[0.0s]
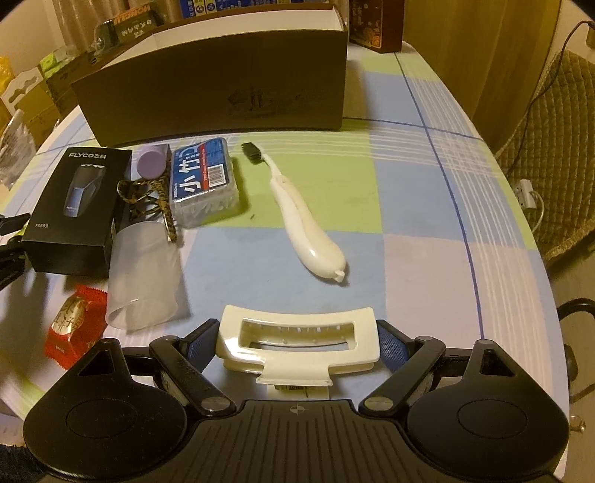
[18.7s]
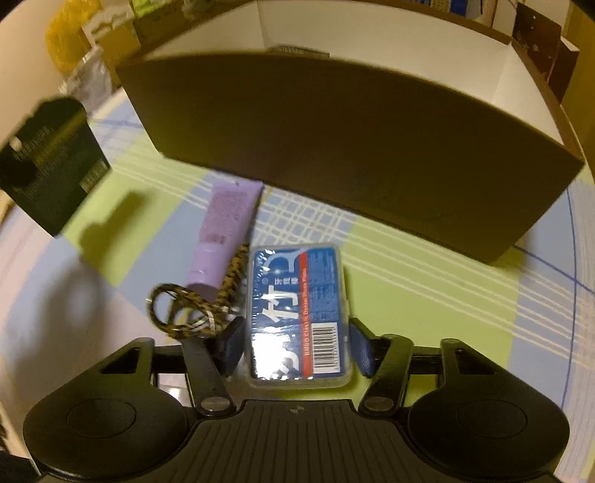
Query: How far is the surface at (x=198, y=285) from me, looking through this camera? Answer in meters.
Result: 0.155 m.
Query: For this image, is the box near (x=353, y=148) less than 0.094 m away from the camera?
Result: No.
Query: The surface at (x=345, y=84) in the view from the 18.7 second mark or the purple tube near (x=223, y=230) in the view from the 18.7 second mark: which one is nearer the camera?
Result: The surface at (x=345, y=84) in the view from the 18.7 second mark.
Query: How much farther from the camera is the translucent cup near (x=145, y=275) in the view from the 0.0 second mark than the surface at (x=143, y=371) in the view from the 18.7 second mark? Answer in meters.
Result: 0.106 m.
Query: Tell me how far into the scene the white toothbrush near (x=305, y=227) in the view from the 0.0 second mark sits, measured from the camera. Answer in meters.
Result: 0.192 m.
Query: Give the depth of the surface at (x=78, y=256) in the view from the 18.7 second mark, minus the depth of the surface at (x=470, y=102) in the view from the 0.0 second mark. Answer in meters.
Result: -0.411 m.
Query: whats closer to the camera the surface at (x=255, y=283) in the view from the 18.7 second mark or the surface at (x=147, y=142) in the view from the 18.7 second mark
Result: The surface at (x=255, y=283) in the view from the 18.7 second mark.
